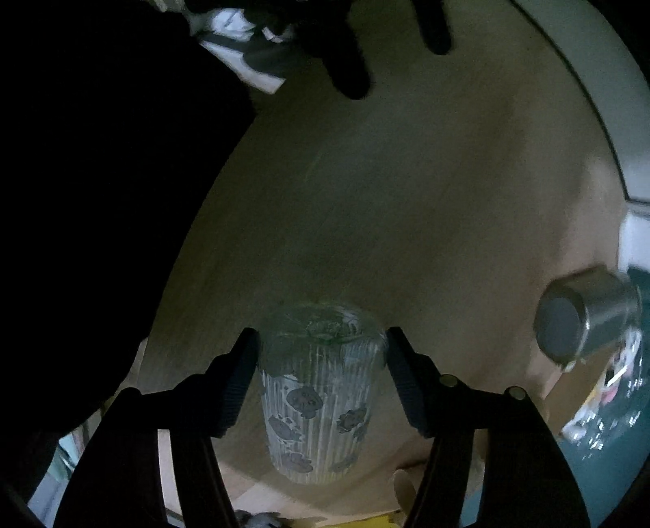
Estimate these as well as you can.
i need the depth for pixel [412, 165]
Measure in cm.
~12.8 cm
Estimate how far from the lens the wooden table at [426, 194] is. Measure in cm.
~13.3 cm
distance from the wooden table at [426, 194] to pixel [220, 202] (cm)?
~11.6 cm
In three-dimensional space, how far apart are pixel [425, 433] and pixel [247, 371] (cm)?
~7.4 cm
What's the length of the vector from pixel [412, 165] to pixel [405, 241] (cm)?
~4.4 cm
